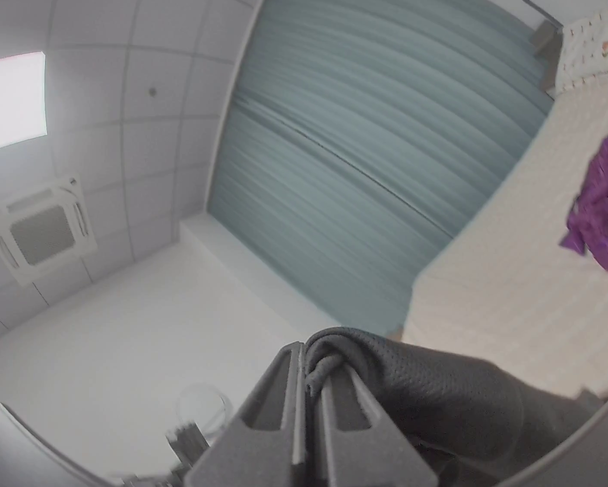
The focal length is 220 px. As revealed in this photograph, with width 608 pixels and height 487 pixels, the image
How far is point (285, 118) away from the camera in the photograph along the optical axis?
1.938 meters

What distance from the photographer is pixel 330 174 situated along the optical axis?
77.35 inches

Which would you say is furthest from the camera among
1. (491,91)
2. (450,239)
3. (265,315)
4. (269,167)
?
(265,315)

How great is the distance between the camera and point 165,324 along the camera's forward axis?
85.97 inches

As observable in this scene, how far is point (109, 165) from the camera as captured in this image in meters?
1.556

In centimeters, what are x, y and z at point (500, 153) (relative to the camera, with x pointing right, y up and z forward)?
(140.9, 61.7, 120.2)

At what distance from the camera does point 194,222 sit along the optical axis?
289.3 cm

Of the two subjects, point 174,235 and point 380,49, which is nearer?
point 380,49

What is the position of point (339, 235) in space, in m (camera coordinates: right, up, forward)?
(0.350, 0.078, 2.185)

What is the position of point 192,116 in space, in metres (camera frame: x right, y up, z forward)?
(-1.160, 1.301, 1.949)

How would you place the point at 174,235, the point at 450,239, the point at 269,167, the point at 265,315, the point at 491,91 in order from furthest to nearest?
the point at 174,235, the point at 265,315, the point at 269,167, the point at 450,239, the point at 491,91

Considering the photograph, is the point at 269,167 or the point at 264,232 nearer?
the point at 269,167

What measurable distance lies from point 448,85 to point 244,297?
9.450ft

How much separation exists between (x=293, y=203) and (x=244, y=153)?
32.80 inches

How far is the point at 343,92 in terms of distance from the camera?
1.589 meters

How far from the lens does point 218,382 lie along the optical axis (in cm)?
200.0

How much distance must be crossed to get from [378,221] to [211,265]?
208.3 centimetres

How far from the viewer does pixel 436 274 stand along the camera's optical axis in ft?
4.325

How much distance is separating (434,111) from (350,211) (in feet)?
3.578

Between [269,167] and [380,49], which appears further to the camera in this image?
[269,167]

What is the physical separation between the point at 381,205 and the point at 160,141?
7.230 feet

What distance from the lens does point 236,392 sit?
1996 mm

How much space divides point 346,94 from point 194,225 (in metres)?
2.452
